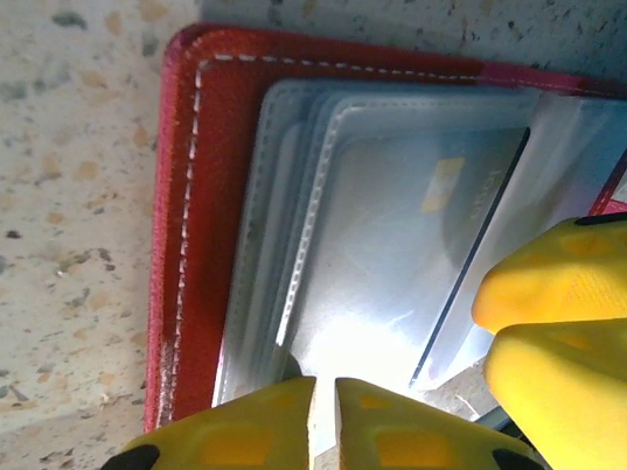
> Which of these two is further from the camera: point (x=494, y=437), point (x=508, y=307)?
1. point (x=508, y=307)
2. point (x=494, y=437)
1
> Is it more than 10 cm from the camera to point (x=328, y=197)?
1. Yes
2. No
2
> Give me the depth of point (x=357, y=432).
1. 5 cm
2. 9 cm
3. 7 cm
3
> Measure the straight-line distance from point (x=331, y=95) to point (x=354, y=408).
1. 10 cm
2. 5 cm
2
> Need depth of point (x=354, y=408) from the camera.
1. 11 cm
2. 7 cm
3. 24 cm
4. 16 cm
2
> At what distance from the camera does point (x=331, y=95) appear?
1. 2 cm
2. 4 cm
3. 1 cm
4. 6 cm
4
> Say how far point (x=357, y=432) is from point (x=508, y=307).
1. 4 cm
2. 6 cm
2
